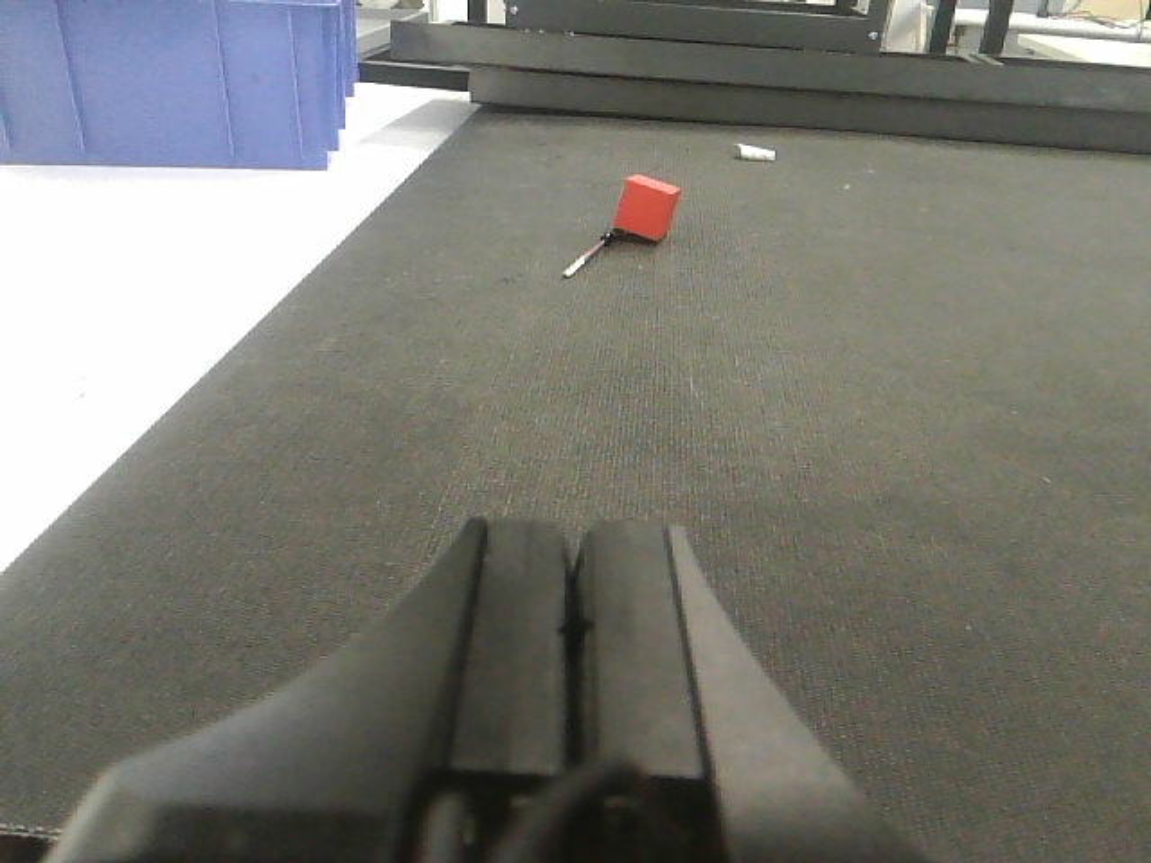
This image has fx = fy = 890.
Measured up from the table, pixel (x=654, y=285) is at 0 millimeters.
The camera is 201 millimeters above the table.
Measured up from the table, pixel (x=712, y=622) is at 135 millimeters.
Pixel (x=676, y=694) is 138 millimeters above the table.
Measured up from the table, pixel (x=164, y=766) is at 144 millimeters.
